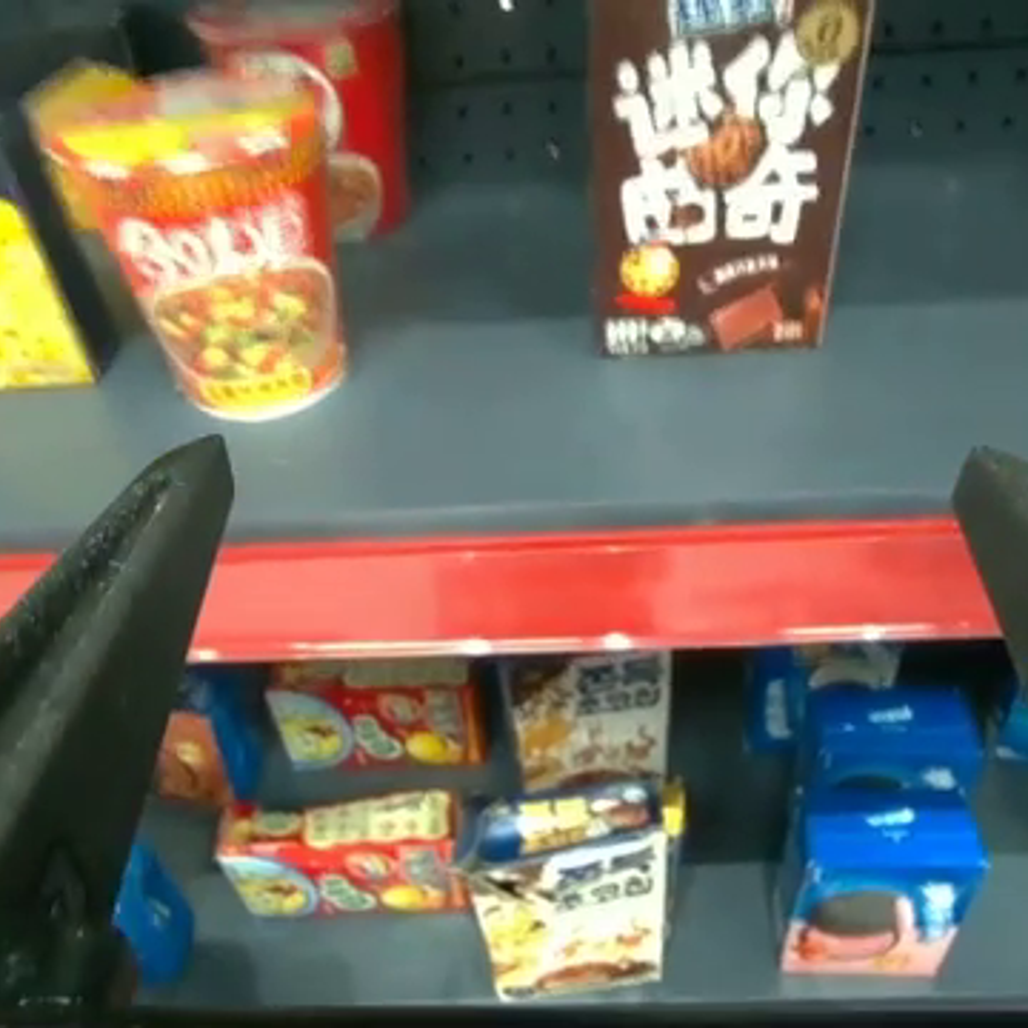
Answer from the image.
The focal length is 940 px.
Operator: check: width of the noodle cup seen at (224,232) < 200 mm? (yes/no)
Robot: Yes.
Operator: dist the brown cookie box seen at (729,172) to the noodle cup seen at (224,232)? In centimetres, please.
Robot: I get 17.3 cm.
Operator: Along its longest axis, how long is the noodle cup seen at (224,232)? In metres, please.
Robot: Somewhere around 0.126 m.
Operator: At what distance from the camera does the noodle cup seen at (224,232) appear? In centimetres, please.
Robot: 30.5 cm.
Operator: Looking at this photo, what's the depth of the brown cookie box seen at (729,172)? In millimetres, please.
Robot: That's 327 mm.
